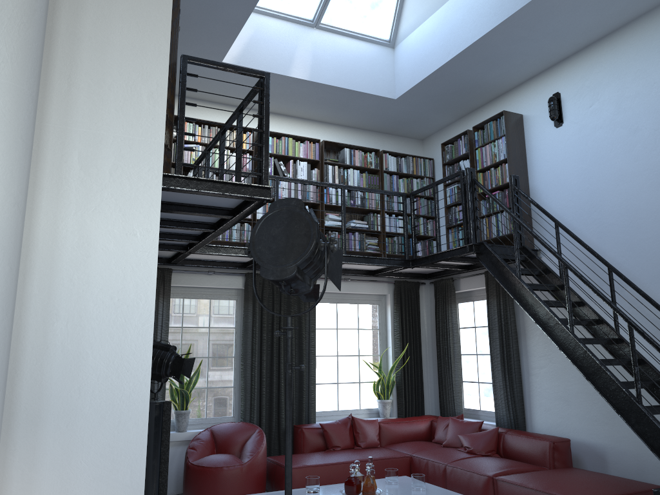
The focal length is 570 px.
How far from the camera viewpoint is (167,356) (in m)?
5.52

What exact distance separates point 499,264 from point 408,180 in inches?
102

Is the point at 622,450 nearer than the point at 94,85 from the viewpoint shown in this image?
No

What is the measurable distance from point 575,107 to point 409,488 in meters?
4.16

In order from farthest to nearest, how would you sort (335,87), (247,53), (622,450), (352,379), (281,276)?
(352,379), (335,87), (247,53), (622,450), (281,276)

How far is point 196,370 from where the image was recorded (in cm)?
619

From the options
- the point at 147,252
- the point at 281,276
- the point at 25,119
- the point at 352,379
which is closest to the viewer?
the point at 25,119

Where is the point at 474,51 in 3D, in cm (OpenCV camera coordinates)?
(153, -183, 604)

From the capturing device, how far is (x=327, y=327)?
24.3 ft

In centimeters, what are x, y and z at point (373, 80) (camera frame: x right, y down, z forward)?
(54, -178, 706)

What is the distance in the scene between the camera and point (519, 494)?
15.8ft

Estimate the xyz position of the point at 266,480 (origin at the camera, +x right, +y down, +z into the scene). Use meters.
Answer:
(-0.67, 2.68, 5.99)

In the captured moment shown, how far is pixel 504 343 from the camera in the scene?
647cm

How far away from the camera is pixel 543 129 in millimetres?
6412

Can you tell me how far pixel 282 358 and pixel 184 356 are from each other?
4.00 ft

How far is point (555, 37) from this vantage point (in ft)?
18.9

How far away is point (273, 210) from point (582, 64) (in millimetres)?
4826

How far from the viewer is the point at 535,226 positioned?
6389mm

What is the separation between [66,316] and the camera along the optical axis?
182 cm

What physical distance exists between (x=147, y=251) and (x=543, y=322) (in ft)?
13.4

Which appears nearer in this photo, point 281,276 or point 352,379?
point 281,276

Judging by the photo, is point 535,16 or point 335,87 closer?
point 535,16

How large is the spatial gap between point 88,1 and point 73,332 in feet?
3.84
